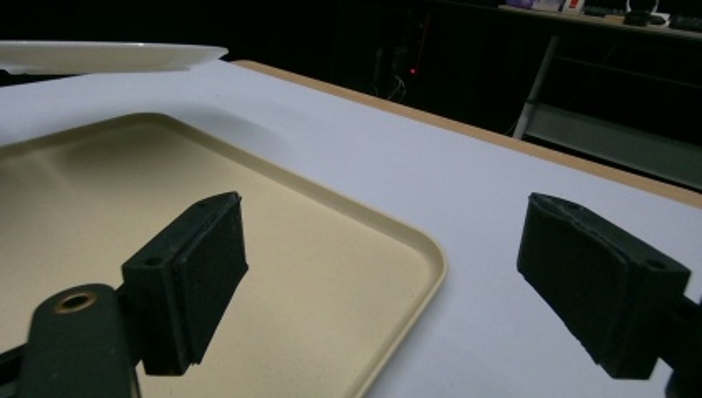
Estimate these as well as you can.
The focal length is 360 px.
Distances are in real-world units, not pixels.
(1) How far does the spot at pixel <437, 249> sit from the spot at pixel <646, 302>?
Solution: 0.180 m
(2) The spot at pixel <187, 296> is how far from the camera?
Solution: 0.069 m
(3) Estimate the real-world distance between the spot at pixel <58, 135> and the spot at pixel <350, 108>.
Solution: 0.326 m
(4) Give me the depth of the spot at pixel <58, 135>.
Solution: 0.347 m
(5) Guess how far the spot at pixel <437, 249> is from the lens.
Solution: 0.245 m
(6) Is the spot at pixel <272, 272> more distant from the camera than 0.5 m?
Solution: No
